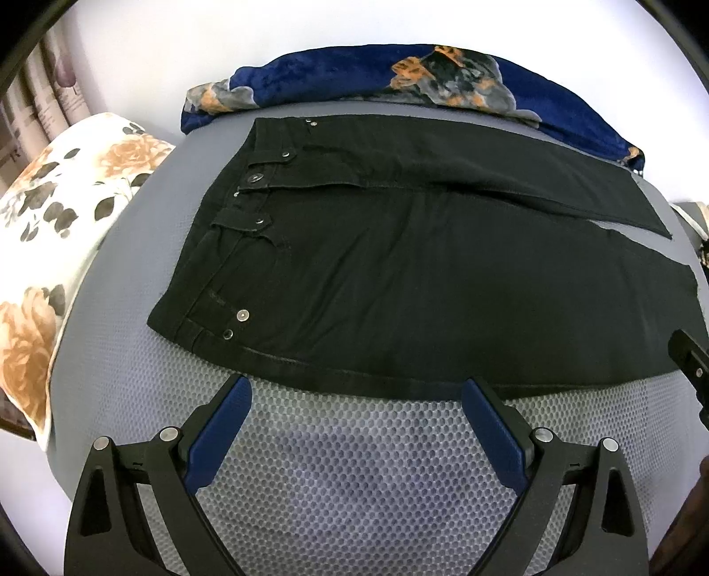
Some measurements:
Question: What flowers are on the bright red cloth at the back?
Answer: That cloth is blue, with orange and grey flowers.

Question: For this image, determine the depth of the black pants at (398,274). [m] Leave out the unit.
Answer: 0.207

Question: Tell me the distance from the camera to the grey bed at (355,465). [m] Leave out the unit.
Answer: 0.149

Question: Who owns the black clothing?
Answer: I can't tell from the photo who owns it.

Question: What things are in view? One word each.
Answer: Garment, mattress, pillow, blanket, curtain, gripper

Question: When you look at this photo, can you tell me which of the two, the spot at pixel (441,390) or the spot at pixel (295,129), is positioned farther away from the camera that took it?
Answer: spot at pixel (295,129)

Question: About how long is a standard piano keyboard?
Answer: About 1.2 metres.

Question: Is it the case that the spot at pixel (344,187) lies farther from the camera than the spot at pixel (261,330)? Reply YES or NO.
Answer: YES

